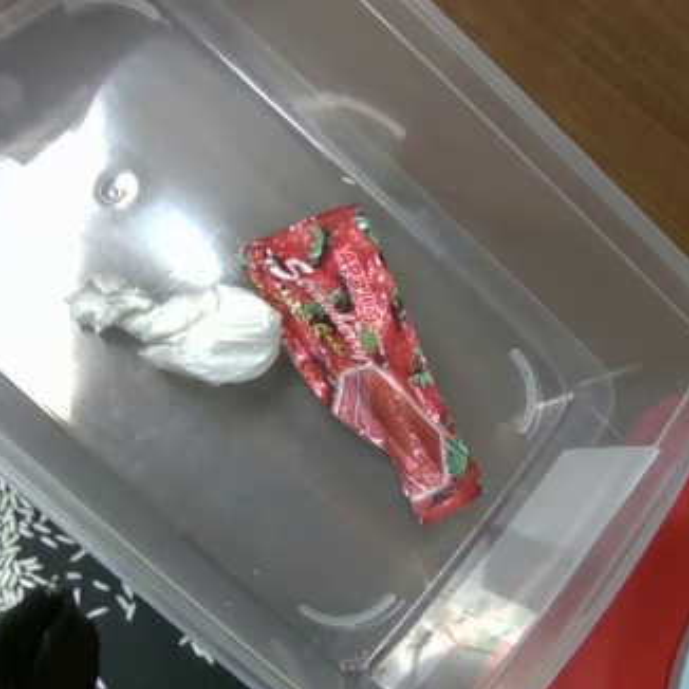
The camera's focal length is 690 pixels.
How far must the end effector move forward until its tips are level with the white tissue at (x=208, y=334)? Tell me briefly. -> 0.156 m more.
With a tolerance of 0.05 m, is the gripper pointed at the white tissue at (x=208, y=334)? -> no
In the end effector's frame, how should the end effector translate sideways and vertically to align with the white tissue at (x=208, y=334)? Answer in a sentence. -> Shift 0.077 m left and 0.020 m down.
